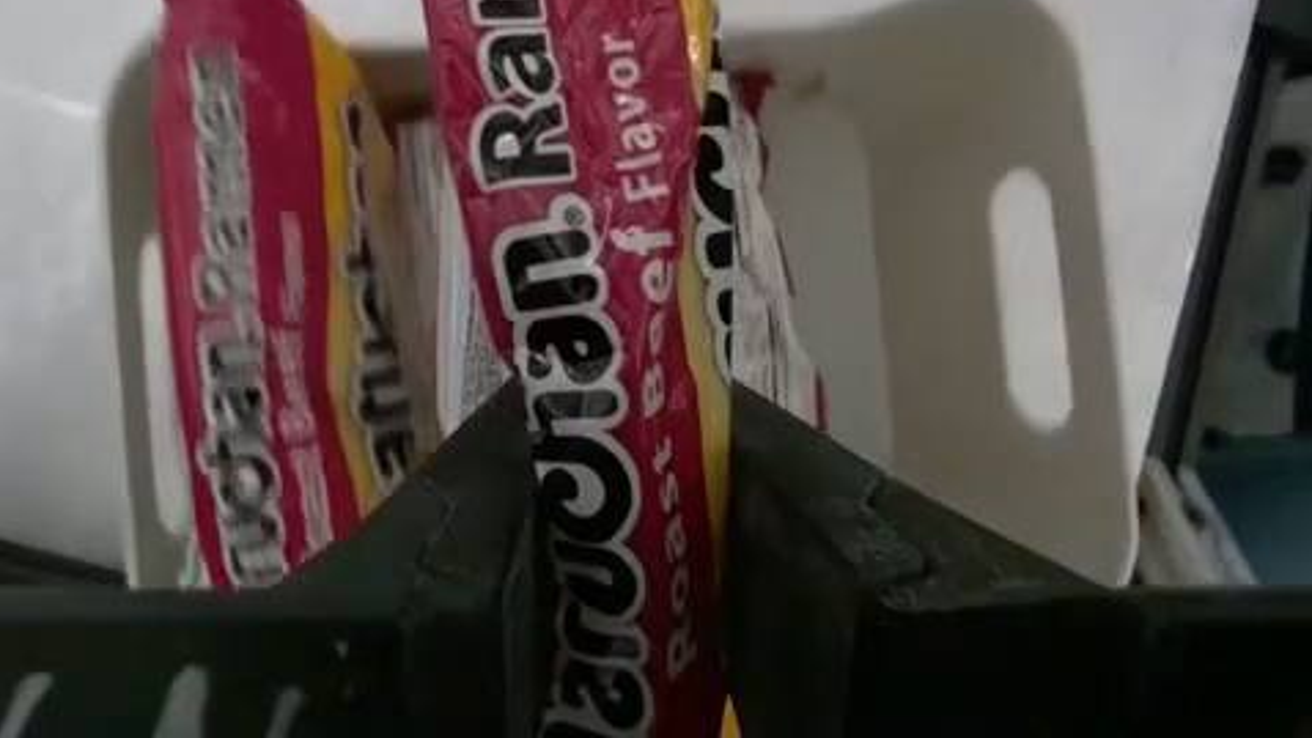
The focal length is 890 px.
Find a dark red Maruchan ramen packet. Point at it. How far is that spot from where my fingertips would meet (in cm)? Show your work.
Where the fingertips would meet: at (613, 407), depth ≈ 11.0 cm
Dark red Maruchan ramen packet: at (278, 163), depth ≈ 13.2 cm
Ahead = object depth - fingertip depth = 13.2 - 11.0 = 2.2 cm
Right of the fingertips ≈ -4.7 cm
Down from the fingertips ≈ -3.2 cm
Straight-line distance = sqrt(ahead^2 + right^2 + down^2) = sqrt(2.2^2 + (-4.7)^2 + (-3.2)^2) = 6.1 cm
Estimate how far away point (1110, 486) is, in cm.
18.6
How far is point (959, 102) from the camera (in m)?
0.214
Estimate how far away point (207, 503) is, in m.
0.126
